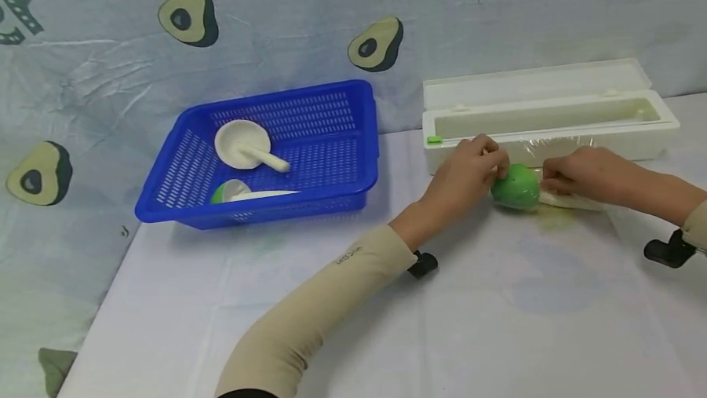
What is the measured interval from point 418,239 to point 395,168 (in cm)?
22.3

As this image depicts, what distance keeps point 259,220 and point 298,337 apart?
0.944ft

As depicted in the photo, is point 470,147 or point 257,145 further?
point 257,145

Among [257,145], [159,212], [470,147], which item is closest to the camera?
[470,147]

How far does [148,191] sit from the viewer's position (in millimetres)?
568

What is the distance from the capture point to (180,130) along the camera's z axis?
645mm

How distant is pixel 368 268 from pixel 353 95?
36.5 cm

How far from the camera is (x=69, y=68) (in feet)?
1.772

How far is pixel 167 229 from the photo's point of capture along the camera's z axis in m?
0.646

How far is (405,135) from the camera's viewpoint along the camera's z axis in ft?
2.206

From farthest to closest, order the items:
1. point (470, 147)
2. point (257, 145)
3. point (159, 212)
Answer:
point (257, 145) > point (159, 212) > point (470, 147)

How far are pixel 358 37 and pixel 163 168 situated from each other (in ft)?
1.221

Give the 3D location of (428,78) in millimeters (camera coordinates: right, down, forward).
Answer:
(126, -224, 610)

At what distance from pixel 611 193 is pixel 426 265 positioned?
0.236 meters

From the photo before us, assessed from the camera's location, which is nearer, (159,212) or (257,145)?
(159,212)

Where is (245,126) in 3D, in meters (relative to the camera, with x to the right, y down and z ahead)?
(-0.187, -0.140, 0.664)

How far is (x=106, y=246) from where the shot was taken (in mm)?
610

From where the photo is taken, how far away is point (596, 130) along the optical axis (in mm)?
480

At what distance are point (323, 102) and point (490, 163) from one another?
1.094 feet

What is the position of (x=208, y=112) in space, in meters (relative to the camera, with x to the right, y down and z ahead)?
(-0.253, -0.169, 0.671)

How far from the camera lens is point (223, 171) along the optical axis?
0.688 m

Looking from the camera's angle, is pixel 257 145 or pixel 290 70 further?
pixel 257 145

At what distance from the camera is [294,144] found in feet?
2.303
